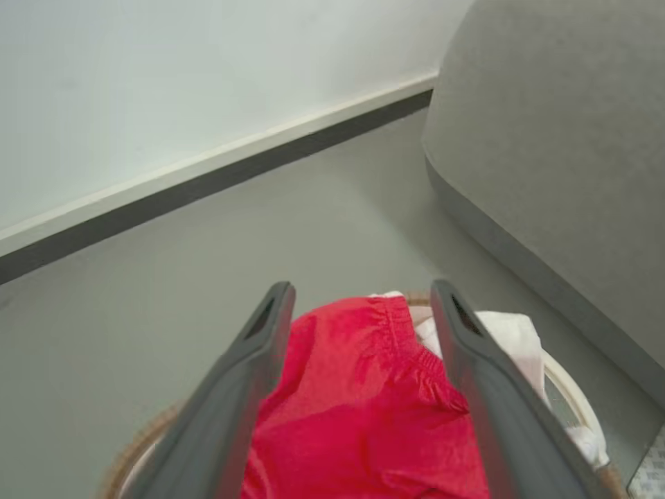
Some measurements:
pixel of the pale wall: column 118, row 84
dark skirting in view: Y
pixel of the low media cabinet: no low media cabinet in this image
